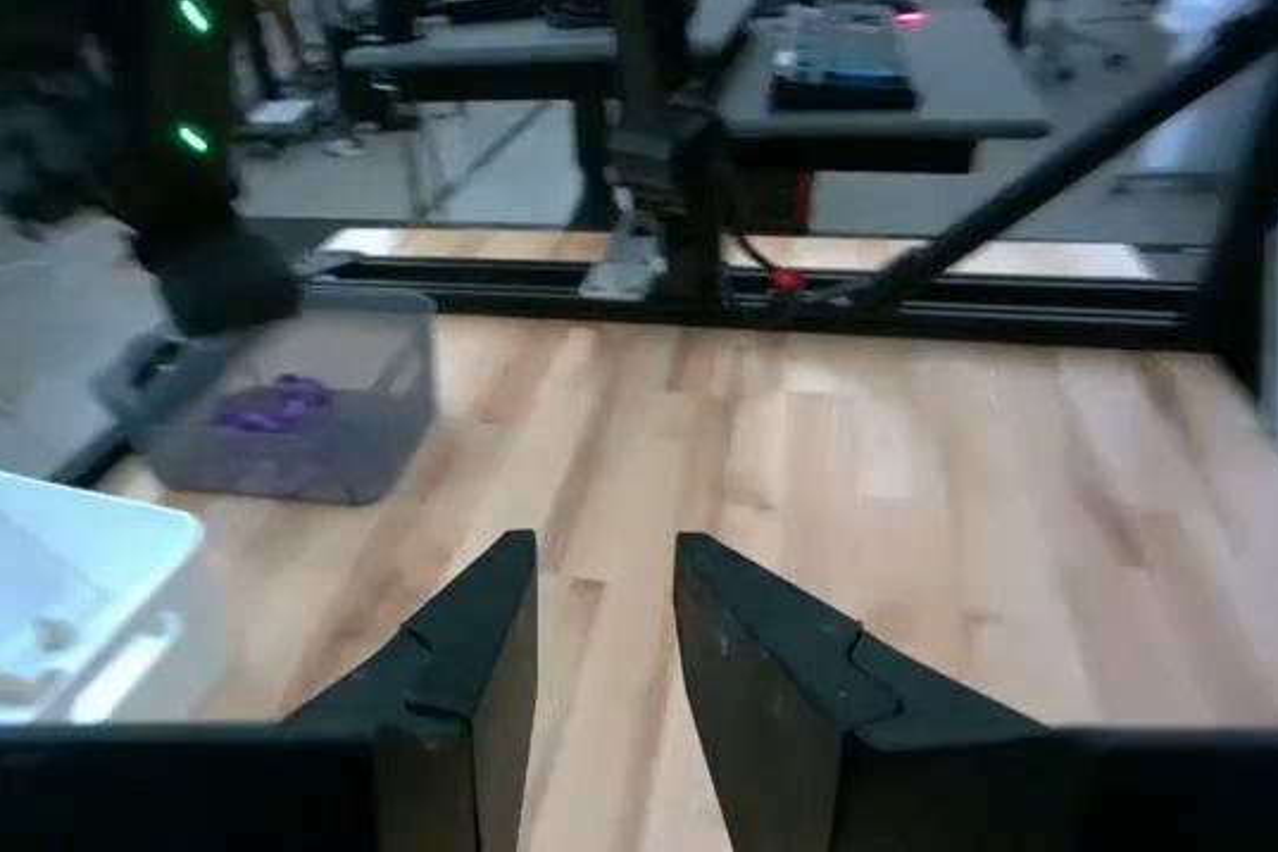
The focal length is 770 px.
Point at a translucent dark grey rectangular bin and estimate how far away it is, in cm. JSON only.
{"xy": [274, 412], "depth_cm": 56.4}
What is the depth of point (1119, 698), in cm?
32.7
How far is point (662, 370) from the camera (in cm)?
57.0
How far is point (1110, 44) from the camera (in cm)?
369.1
